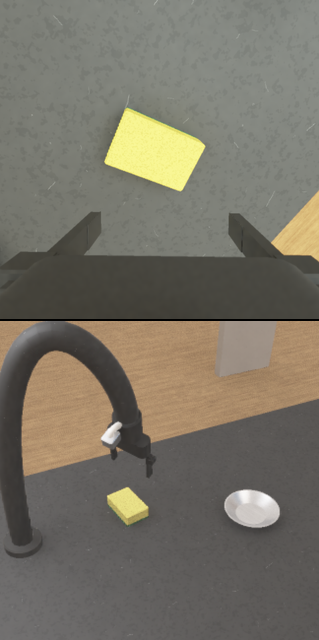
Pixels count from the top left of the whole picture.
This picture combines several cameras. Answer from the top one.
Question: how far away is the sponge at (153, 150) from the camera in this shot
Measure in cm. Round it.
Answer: 25 centimeters

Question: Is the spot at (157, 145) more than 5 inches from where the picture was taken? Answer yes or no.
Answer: yes

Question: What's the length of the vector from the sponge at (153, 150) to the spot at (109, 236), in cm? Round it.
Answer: 16 centimeters

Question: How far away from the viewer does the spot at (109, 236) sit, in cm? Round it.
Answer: 33 centimeters

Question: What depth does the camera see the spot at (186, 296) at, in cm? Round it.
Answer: 6 centimeters

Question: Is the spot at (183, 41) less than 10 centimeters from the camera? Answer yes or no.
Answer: no

